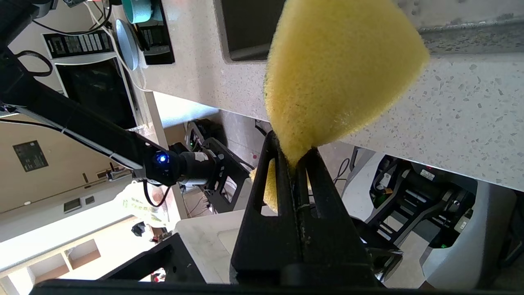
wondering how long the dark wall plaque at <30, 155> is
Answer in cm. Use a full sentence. End to end, the dark wall plaque at <30, 155> spans about 29.9 centimeters.
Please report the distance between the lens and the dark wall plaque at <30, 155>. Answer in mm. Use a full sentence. Measured from the camera, the dark wall plaque at <30, 155> is 2732 millimeters away.
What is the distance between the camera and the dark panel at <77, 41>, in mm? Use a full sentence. The camera is separated from the dark panel at <77, 41> by 1145 millimeters.
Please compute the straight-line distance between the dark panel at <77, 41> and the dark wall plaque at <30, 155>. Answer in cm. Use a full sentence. The 3D distance between the dark panel at <77, 41> and the dark wall plaque at <30, 155> comes to 233.8 centimeters.
